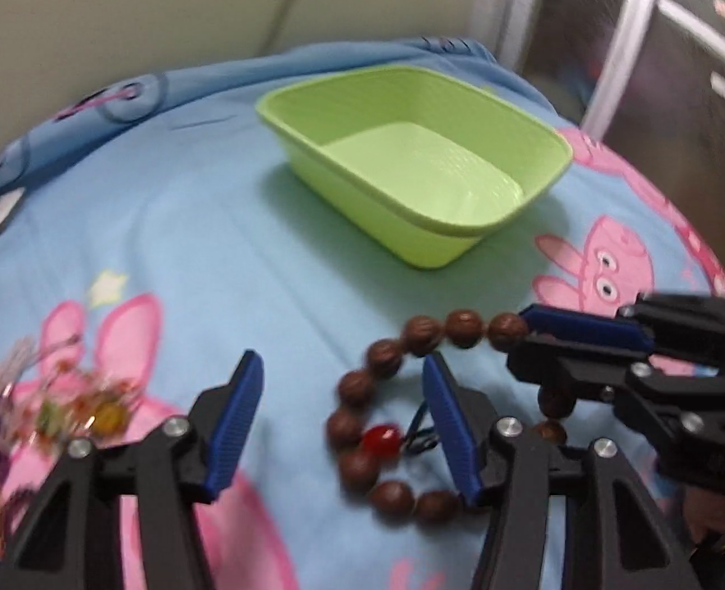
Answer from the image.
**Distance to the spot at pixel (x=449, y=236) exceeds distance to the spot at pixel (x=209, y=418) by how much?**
around 6cm

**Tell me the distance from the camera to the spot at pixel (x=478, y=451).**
around 7cm

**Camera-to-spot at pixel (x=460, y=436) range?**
around 8cm

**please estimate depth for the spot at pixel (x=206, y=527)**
around 11cm

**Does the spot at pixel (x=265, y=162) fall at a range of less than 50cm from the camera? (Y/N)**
Y

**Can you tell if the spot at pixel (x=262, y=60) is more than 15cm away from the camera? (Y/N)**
Y

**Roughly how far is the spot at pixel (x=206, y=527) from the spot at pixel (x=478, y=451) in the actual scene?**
around 11cm

